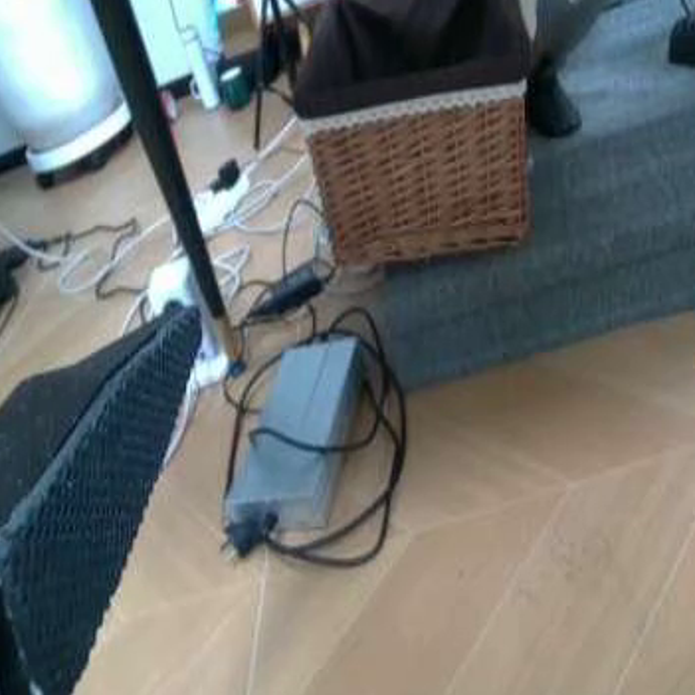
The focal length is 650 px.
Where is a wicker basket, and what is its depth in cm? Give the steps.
Pixel: (422, 177)
Edges: (322, 193), (526, 162)
Span in pixels = sqrt((526 - 322)^2 + (193 - 162)^2) = 206 px
True span ≈ 28.3 cm
Distance from the camera = focal length * true span / span in pixels = 650 * 28.3 / 206 = 89.3 cm
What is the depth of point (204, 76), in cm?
235.7
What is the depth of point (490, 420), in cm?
88.1
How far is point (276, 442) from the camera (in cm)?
90.5
